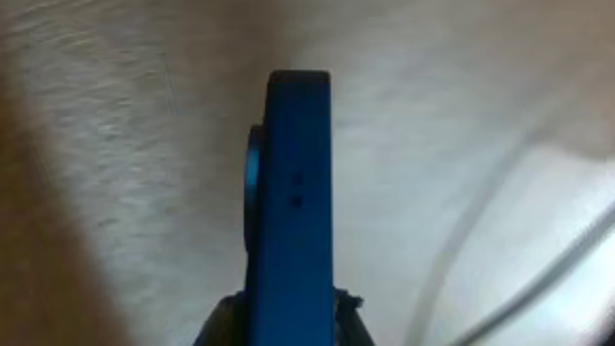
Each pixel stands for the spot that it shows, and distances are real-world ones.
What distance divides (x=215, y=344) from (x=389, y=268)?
159mm

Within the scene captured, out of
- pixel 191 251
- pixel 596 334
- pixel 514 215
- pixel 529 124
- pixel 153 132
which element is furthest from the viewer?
pixel 596 334

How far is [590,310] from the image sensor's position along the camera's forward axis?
508 mm

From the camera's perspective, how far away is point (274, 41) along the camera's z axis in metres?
0.148

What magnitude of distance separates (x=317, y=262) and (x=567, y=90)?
24.2 centimetres

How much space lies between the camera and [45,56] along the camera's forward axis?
110mm

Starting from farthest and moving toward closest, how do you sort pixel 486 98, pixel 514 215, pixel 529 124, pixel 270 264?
pixel 514 215
pixel 529 124
pixel 486 98
pixel 270 264

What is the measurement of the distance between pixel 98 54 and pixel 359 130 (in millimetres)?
87

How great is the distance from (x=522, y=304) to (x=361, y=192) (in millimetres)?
204

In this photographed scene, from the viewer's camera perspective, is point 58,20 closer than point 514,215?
Yes

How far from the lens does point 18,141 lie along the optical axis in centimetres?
11.3

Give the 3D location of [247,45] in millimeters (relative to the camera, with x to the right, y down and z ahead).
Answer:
(-13, -27, 143)

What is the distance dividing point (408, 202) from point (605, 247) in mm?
296

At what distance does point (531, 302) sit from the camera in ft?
1.250

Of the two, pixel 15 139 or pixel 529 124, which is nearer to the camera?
pixel 15 139

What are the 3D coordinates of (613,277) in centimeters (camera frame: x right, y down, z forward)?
(23.0, 7.7, 52.9)

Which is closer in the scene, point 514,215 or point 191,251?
point 191,251

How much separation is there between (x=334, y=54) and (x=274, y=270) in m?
0.093

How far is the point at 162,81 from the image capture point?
0.130 m

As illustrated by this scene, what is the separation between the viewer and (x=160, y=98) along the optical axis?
5.19 inches

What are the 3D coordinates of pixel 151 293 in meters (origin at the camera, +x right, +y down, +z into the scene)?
(-0.034, 0.026, 0.153)

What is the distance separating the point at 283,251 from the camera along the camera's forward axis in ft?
0.274

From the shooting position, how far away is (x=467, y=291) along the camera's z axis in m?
0.299
